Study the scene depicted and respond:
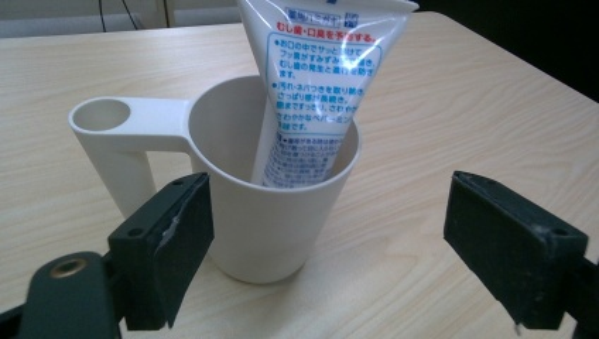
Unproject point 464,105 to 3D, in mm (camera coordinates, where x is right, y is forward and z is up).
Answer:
(195, 362, 77)

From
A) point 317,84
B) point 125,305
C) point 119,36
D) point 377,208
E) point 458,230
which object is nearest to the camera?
point 125,305

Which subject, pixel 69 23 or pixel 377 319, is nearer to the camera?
pixel 377 319

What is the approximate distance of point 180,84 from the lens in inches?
11.75

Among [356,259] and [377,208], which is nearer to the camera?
[356,259]

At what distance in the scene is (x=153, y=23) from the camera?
126.8 cm

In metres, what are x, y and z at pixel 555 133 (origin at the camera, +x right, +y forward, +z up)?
(0.301, 0.357, 0.043)

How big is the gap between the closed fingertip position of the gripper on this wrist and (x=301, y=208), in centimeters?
1.3

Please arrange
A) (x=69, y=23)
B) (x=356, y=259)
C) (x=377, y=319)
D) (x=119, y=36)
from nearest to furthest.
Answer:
1. (x=377, y=319)
2. (x=356, y=259)
3. (x=119, y=36)
4. (x=69, y=23)

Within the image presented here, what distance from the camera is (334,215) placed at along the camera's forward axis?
22.6 centimetres

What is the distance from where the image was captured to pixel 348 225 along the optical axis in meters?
0.22

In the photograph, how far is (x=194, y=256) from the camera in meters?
0.08

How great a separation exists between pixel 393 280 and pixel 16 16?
144.3 centimetres

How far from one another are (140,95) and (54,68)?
8.7 centimetres

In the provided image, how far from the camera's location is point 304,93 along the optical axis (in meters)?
0.11

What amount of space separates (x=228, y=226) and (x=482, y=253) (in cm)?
9.6

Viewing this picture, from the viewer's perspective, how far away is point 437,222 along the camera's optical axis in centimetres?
23.8

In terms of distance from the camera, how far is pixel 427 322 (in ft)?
0.61

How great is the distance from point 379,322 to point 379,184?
4.29 inches

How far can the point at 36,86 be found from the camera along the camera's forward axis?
0.26 metres

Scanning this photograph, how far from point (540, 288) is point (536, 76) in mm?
519

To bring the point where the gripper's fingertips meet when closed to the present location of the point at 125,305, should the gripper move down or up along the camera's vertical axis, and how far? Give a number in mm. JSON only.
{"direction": "down", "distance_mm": 21}

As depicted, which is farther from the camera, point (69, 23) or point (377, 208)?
point (69, 23)

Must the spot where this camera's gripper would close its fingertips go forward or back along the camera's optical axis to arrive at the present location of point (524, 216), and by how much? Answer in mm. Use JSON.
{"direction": "back", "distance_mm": 45}

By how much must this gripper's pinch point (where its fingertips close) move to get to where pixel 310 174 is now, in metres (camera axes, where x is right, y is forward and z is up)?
(-0.005, 0.011, 0.006)

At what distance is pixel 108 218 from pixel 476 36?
0.60 metres

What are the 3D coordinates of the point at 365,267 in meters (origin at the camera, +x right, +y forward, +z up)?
(0.043, 0.202, -0.065)
